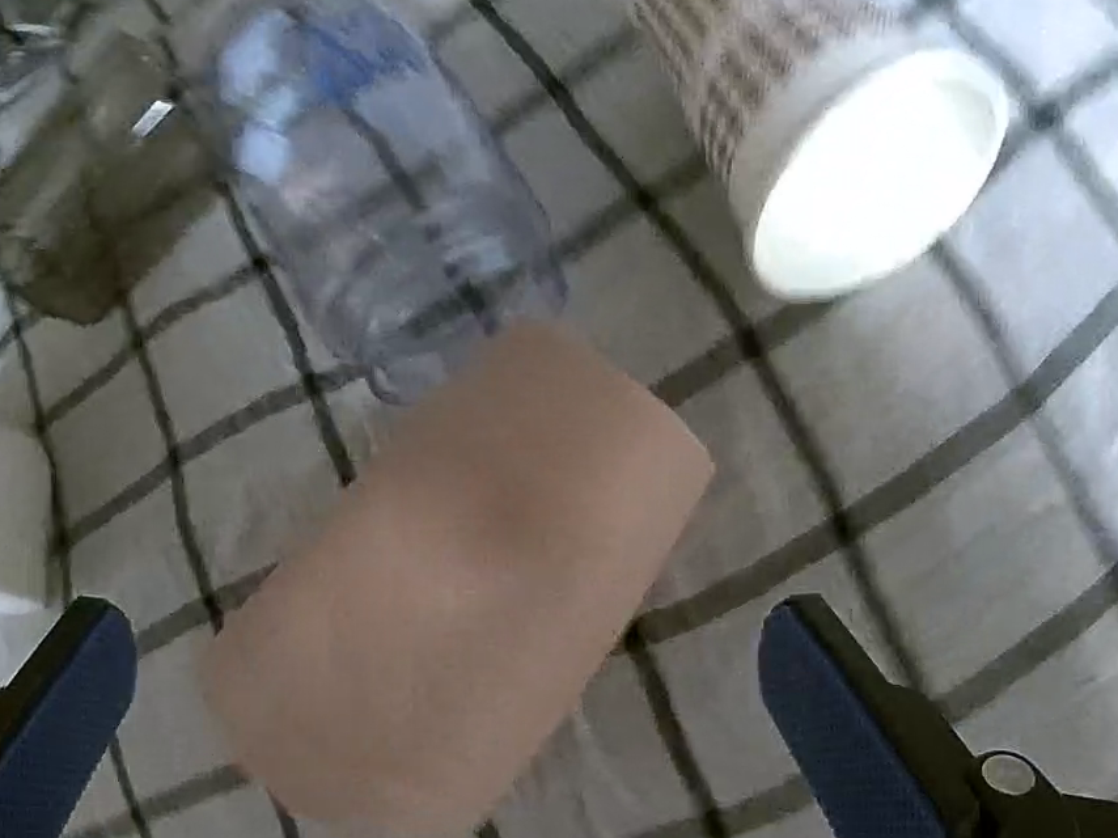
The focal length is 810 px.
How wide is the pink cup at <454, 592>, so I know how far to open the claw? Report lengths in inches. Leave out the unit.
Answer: 2.6
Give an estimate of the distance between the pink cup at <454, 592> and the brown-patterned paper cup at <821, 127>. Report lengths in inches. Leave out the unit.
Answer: 4.5
